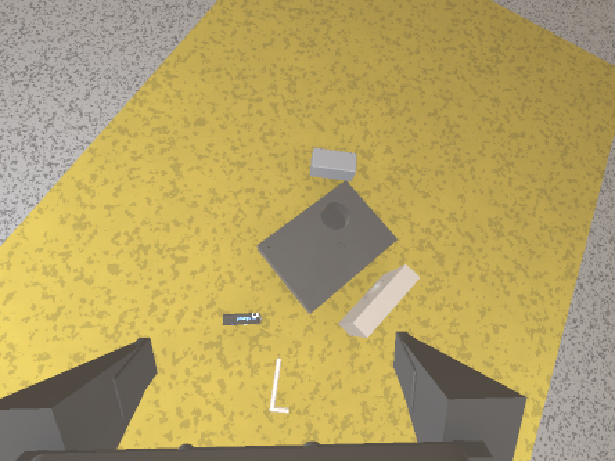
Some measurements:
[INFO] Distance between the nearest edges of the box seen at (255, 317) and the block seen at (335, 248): 5.5 centimeters
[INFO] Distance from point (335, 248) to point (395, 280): 10.6 centimeters
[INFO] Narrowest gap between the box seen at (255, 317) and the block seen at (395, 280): 11.6 centimeters
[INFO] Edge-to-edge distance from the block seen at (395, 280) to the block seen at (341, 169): 16.7 centimeters
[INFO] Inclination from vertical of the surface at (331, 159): 89 degrees
